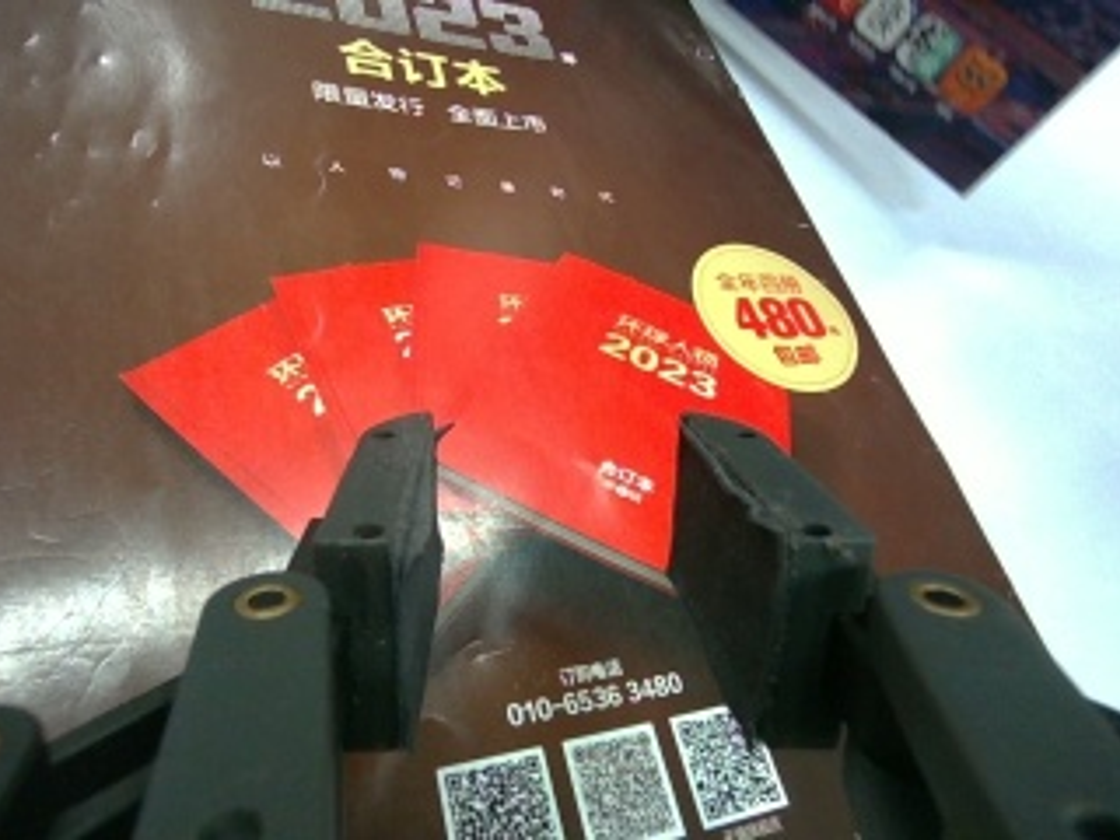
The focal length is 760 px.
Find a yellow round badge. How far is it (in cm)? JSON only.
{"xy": [778, 323], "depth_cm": 18.0}
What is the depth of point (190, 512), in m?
0.111
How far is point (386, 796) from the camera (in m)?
0.100
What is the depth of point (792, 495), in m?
0.078
